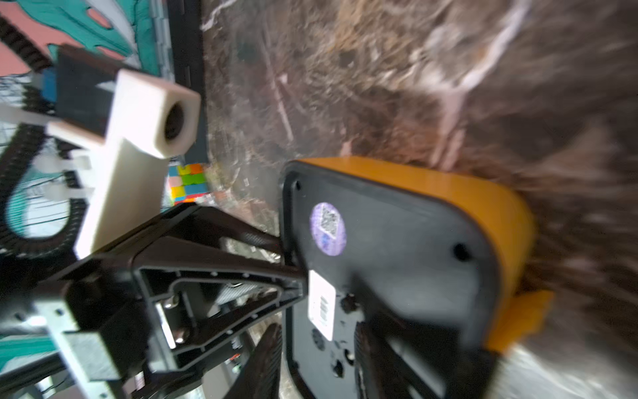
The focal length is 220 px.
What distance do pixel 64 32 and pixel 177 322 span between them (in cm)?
48.3

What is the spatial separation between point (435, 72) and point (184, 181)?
1.365ft

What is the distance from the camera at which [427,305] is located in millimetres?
69

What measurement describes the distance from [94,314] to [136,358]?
3.0 centimetres

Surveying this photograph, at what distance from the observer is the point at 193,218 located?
0.482 feet

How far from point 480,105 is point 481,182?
2.6 cm

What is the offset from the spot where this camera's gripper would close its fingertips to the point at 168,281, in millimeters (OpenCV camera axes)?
(-71, -17, 11)

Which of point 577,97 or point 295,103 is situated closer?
point 577,97

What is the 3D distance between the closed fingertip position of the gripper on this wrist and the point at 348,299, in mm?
19

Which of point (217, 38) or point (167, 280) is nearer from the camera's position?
point (167, 280)

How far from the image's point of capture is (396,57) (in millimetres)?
99

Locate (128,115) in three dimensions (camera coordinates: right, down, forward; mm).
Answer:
(-80, -36, 95)

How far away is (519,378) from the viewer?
0.09 m

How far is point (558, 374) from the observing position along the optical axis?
7.6 centimetres

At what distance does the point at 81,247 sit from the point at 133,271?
0.03 m

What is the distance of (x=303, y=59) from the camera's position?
0.15 metres

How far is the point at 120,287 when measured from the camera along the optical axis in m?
0.10

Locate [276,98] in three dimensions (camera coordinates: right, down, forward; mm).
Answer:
(-32, -80, 180)

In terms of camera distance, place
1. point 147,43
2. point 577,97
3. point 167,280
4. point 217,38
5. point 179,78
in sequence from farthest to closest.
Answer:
point 147,43 > point 179,78 > point 217,38 > point 167,280 > point 577,97

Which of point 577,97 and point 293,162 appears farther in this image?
point 293,162

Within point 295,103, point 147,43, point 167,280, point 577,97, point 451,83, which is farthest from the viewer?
point 147,43

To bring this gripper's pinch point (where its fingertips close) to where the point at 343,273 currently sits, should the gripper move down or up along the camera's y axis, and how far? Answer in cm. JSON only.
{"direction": "up", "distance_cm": 2.3}

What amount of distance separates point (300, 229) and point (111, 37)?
0.49m

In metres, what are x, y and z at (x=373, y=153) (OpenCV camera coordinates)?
(0.030, -0.025, 0.118)

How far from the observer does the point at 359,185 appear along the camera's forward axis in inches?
3.14

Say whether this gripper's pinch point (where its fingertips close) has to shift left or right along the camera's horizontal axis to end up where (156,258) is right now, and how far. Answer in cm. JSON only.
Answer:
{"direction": "left", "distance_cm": 7.5}

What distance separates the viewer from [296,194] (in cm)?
11.6
